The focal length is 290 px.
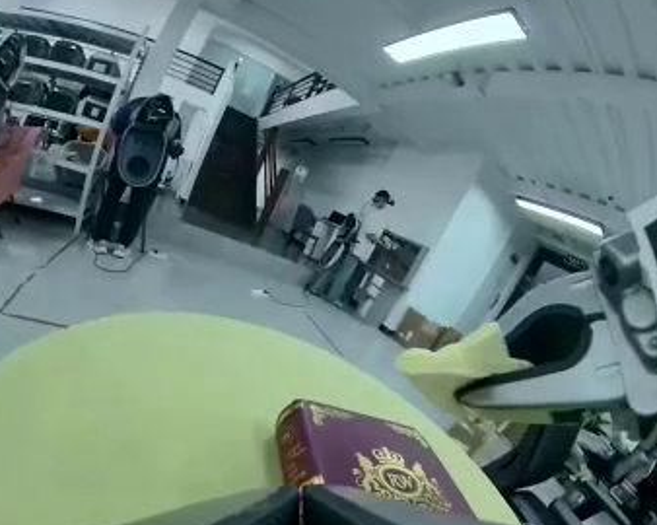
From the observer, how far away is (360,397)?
1.232ft

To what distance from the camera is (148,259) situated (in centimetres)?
238.9

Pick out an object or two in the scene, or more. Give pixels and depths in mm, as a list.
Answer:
- book (383, 469): 190 mm

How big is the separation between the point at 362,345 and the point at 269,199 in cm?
344.4

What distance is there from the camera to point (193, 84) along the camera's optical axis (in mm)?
4300

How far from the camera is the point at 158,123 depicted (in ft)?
6.473

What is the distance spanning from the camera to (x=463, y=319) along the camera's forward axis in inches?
169.72

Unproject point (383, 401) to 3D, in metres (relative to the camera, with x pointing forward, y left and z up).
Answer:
(0.403, -0.088, -0.205)

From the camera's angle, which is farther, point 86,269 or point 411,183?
point 411,183

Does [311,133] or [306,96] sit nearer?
[306,96]

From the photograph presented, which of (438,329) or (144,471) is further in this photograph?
(438,329)

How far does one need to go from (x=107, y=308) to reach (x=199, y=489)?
177.1 centimetres

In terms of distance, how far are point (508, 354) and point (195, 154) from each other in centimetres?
522.9

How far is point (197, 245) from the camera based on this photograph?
3.328 metres

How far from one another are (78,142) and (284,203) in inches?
140.62

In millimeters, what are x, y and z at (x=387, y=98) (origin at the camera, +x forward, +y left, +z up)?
(3494, -719, 1992)

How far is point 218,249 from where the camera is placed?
345.3 centimetres

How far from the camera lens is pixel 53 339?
0.188 meters
